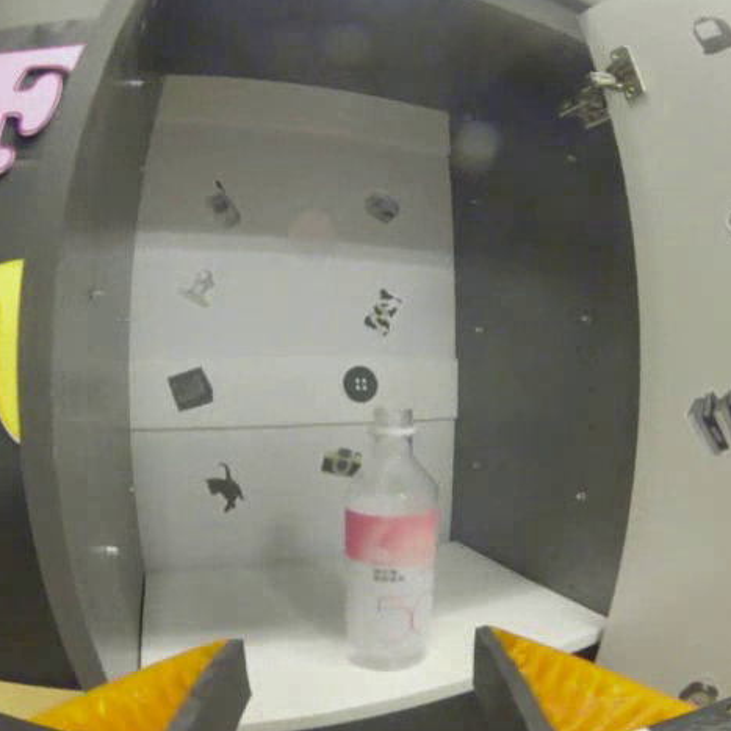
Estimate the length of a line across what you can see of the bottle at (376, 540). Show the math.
Real span ~ 6.2 cm
Opposite edges: (343, 540), (437, 540)
Span in the image = 437 - 343 = 94 px
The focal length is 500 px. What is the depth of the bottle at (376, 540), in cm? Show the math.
Distance = focal length * real span / span in the image = 500 * 6.2 / 94 = 33.0 cm
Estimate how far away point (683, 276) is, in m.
0.280
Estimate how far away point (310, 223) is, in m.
0.525
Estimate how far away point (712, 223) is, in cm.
24.8
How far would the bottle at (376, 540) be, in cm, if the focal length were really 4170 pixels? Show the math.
Distance = focal length * real span / span in the image = 4170 * 6.2 / 94 = 275.0 cm
